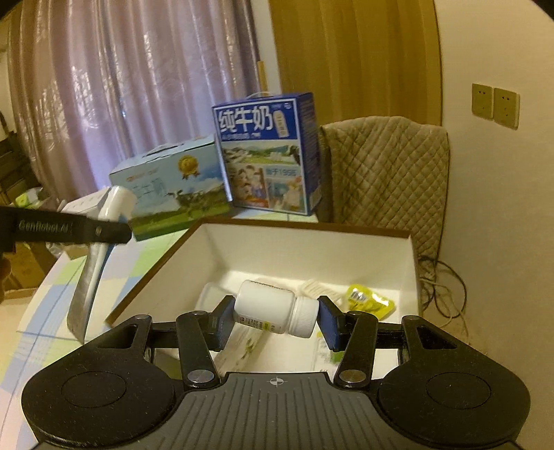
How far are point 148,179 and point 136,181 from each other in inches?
1.19

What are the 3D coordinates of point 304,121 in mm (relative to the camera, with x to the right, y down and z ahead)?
(59, -245, 496)

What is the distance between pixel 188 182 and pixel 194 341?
561mm

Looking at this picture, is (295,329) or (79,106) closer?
(295,329)

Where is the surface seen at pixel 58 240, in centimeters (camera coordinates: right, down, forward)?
(-12.5, 0.0, 11.0)

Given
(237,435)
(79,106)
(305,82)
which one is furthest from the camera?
(79,106)

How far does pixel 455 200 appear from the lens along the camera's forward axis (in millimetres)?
678

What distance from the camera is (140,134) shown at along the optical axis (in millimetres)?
1330

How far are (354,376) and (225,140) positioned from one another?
61.8 cm

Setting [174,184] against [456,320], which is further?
[456,320]

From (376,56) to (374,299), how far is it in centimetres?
62.2

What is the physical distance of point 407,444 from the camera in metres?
0.03

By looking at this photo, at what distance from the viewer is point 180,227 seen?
0.64 metres

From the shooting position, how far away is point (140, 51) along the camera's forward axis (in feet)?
3.42

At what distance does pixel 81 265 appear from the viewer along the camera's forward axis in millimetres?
576

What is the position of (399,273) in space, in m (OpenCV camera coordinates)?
(0.188, 0.050, 0.364)

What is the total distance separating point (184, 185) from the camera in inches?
22.92

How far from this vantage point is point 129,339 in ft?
0.25

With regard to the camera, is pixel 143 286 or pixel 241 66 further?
pixel 241 66

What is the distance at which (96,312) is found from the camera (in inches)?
17.02

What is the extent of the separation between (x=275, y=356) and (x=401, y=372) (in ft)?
1.00

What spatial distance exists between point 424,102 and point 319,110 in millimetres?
343

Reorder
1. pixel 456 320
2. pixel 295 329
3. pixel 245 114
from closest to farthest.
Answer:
pixel 295 329 → pixel 245 114 → pixel 456 320
